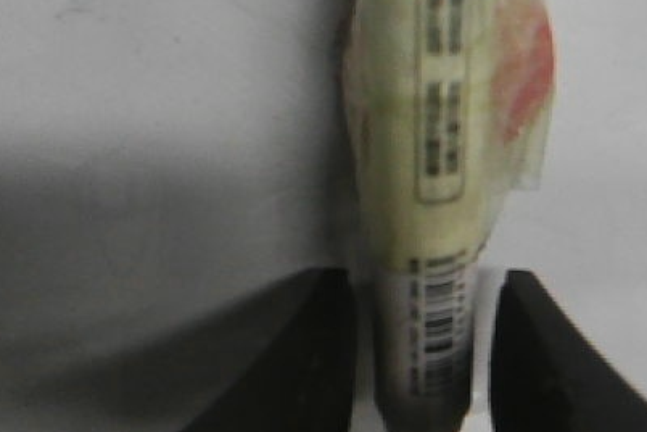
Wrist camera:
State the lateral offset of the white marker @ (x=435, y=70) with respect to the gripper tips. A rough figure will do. Right: 1 millimeter
